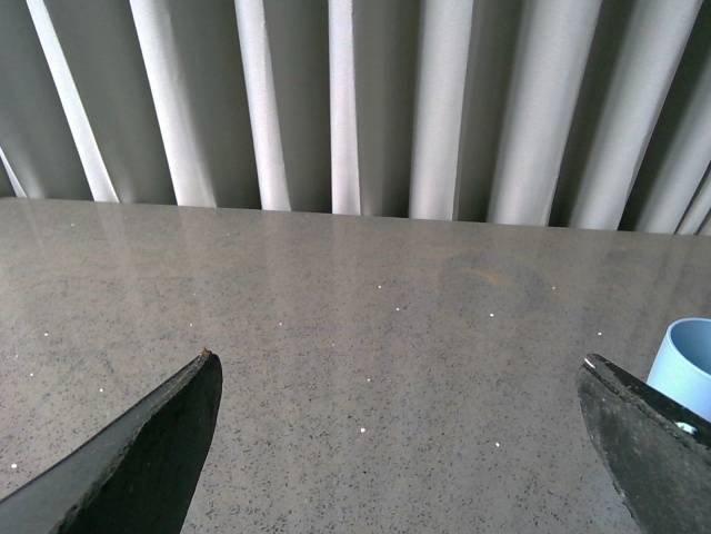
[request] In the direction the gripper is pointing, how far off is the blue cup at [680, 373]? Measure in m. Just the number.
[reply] 0.155
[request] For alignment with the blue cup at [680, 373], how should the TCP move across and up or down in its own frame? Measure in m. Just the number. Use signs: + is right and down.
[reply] 0.221, 0.147
